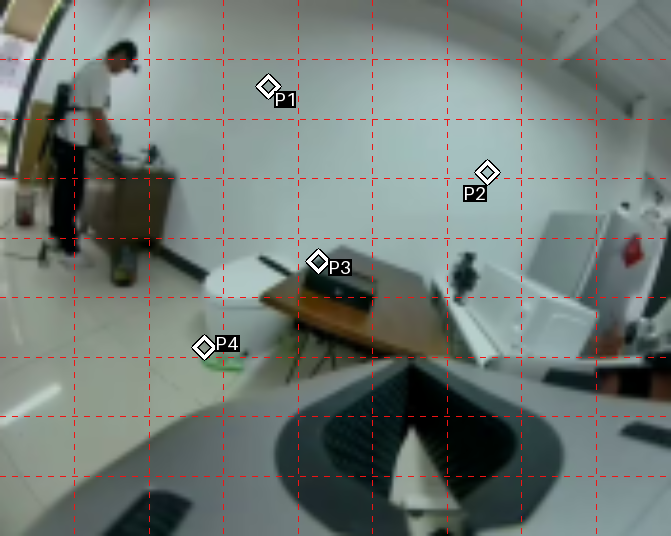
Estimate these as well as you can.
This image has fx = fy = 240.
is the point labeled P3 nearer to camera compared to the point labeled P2 Yes
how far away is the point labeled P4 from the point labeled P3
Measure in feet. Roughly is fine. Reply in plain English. The distance is about 3 feet.
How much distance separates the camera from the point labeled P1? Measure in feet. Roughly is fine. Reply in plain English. Roughly 5 feet.
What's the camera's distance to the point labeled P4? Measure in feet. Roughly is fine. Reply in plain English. Estimated at 4 feet.
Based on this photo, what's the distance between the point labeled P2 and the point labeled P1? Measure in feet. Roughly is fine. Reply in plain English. About 6 feet apart.
